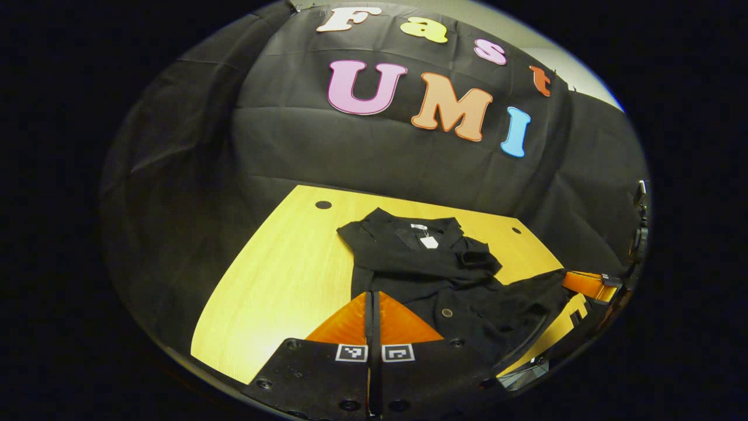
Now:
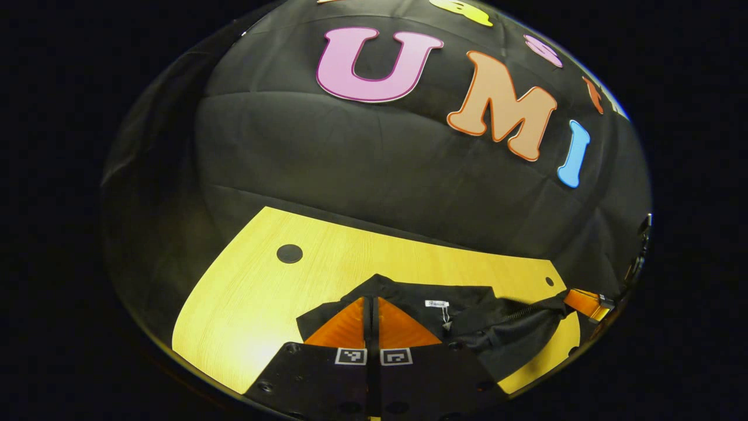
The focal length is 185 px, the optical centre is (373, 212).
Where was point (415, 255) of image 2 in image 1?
[402, 204]
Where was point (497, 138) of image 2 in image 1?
[446, 129]
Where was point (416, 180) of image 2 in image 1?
[397, 161]
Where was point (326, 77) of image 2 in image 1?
[335, 98]
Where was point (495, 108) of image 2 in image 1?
[442, 109]
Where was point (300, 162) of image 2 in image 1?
[322, 154]
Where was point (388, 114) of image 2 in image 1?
[375, 121]
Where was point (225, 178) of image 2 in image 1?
[260, 170]
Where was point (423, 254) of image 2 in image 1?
[407, 204]
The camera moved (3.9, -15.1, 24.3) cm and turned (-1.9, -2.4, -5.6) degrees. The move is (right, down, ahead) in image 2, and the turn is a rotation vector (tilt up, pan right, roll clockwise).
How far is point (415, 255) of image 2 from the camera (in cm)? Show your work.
Same point in image 1: (402, 204)
Lens distortion: too large to triangulate
Estimated depth ≈ 40.1 cm
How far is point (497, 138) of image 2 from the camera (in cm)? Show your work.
Same point in image 1: (446, 129)
Lens distortion: too large to triangulate
Estimated depth ≈ 35.0 cm
